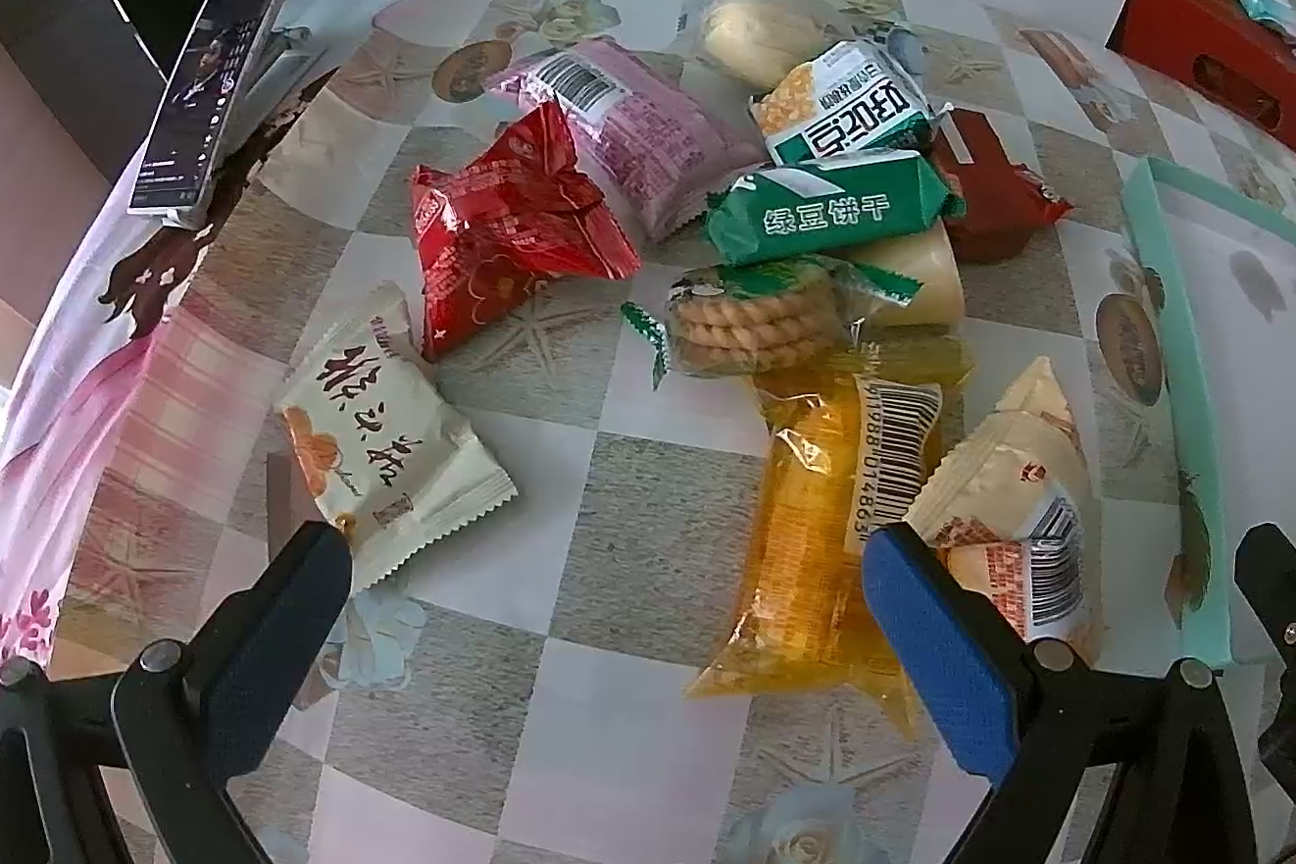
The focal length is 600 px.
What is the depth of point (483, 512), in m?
0.17
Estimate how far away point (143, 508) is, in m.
0.16
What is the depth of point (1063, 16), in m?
0.29
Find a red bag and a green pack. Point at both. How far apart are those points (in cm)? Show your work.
Red bag: pixel (517, 218), depth ≈ 17.6 cm
Green pack: pixel (865, 195), depth ≈ 16.6 cm
Gap across the image ≈ 10.5 cm
Depth gap = 17.6 - 16.6 = 1.0 cm
Straight-line distance = sqrt(gap across the image^2 + depth gap^2) = sqrt(10.5^2 + 1.0^2) = 10.5 cm
